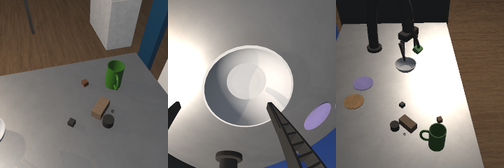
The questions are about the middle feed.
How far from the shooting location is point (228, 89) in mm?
153

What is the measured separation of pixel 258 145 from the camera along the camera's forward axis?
0.249 meters

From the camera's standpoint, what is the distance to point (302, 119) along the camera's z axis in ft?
0.744

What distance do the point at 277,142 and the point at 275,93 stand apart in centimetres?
19.8

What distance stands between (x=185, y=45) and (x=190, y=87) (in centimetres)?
7.1

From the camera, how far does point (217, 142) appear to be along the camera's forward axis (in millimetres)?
223

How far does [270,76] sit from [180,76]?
0.482 ft

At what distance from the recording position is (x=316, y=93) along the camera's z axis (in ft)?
0.642

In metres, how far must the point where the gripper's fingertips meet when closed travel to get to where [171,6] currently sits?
0.170

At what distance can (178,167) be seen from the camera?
0.252 meters

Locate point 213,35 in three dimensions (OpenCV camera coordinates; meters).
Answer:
(-0.051, -0.069, 0.118)

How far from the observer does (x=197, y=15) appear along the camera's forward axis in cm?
10.1

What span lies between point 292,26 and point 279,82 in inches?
3.56

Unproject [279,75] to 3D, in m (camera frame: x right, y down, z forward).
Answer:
(0.039, -0.011, 0.137)

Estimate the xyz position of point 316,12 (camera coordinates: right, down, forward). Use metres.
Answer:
(0.125, -0.125, 0.121)

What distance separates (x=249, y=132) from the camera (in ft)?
0.706

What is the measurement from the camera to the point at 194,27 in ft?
0.354

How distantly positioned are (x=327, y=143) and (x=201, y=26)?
626 millimetres

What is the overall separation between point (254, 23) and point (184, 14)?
0.106 m
